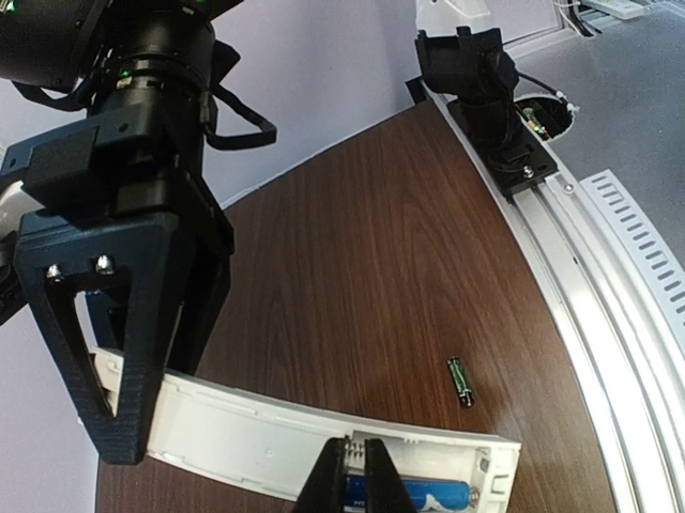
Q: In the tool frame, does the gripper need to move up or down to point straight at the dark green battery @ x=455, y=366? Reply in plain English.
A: To aim directly at the dark green battery @ x=455, y=366, the end effector must shift, in its own frame, down.
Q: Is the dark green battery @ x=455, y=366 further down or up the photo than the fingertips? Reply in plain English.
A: The dark green battery @ x=455, y=366 is further up in the photo.
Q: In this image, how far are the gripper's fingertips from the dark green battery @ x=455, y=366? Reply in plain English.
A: My estimate: 8.2 inches.
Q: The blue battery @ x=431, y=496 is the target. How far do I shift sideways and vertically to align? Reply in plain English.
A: 0.9 inches right and 0.5 inches down should do it.
